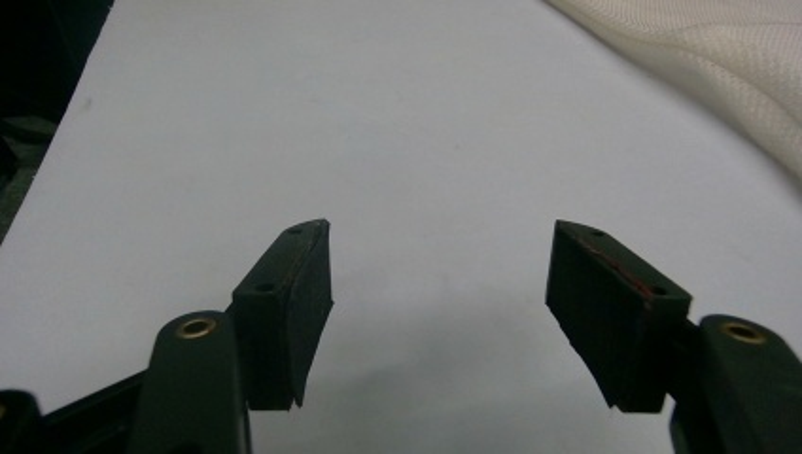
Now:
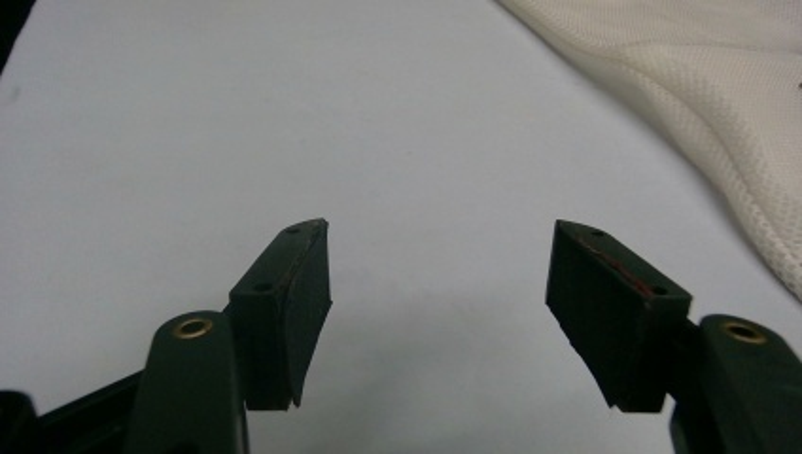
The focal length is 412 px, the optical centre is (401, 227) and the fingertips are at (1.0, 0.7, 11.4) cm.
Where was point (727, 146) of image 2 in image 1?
out of view
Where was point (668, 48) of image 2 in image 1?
[731, 29]
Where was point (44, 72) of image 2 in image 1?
[111, 82]
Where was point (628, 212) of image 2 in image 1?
[690, 202]
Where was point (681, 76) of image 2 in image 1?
[749, 57]
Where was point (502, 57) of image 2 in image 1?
[547, 51]
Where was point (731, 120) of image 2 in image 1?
out of view
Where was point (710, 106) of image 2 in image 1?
[784, 86]
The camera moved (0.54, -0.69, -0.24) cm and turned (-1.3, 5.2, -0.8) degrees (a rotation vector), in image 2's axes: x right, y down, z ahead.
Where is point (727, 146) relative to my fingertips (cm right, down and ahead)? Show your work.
In image 1: out of view, so can't triangulate
Depth: about 21.8 cm
Right of the camera: about 17.5 cm
Down from the camera: about -4.3 cm
From the fingertips = (right, down, depth) - fingertips = (17.5, -4.3, 21.8) - (1.0, 0.7, 11.4) = (16.5, -5.0, 10.4) cm
Would closing now pinch that exact spot? no
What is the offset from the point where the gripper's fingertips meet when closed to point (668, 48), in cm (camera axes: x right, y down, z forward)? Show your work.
In image 1: (731, 29)
Lens distortion: small
Corrected for the turn = (731, 29) rotated by (1.3, -5.2, 0.8) degrees = (679, 35)
Shift in y = 35 - 48 = -13 px
Pixels from centre = 35 - 227 = -192 px
Depth = (focal length * move down - pixels from centre * move ahead) / shift = (412 * (-0.69) - (-192) * (-0.24)) / (-13) = (-284.28 - 46.08) / (-13) = -330.36 / (-13) = 25.4 cm
Right of the camera: about 16.7 cm
Down from the camera: about -11.2 cm
From the fingertips = (right, down, depth) - fingertips = (16.7, -11.2, 25.4) - (1.0, 0.7, 11.4) = (15.7, -11.9, 14.0) cm
Would closing now pinch that exact spot? no
